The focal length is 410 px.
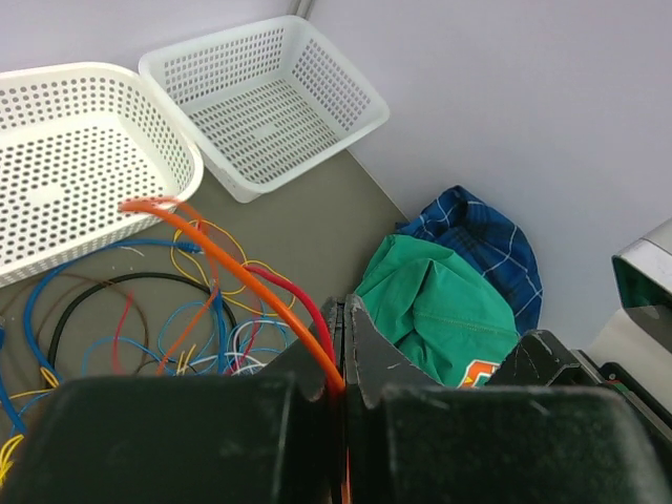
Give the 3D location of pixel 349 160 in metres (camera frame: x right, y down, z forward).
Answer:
(0.015, -0.177, 0.787)

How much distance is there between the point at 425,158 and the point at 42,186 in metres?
0.591

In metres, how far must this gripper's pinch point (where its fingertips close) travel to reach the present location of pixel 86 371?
0.452

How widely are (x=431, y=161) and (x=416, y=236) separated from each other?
0.164 meters

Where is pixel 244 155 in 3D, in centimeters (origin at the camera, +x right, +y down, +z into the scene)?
(-16.2, -16.1, 68.4)

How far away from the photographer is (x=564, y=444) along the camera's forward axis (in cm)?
3.0

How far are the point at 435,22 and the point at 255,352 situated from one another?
0.552 meters

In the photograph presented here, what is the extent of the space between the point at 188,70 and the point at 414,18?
360 mm

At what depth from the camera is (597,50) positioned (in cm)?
50.2

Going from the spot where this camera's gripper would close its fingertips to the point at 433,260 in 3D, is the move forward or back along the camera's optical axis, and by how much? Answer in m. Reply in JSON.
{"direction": "forward", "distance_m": 0.412}

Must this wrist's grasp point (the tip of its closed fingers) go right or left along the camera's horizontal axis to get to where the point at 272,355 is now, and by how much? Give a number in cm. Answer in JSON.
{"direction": "left", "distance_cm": 9.6}

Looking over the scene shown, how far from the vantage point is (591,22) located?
49.3cm

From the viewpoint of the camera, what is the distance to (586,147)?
0.563 meters

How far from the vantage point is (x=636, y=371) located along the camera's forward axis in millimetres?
147

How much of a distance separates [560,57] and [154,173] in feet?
1.919

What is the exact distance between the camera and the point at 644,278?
13.1 cm

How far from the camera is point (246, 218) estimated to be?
63.9cm

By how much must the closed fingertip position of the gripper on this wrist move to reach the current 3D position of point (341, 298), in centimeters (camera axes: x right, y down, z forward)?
(0.0, 5.3, 50.0)

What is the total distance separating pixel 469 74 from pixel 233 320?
50.4cm

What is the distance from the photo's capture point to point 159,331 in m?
0.520

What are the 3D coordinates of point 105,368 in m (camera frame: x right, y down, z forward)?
(-0.278, 0.136, 0.479)

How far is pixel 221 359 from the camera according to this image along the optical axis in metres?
0.523

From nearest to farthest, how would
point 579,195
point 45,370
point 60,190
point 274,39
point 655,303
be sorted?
point 655,303 < point 45,370 < point 60,190 < point 579,195 < point 274,39

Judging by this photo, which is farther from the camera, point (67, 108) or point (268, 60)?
point (268, 60)

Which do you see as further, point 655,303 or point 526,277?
point 526,277

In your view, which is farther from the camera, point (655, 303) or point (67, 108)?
point (67, 108)

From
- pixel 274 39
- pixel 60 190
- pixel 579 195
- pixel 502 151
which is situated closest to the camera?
pixel 60 190
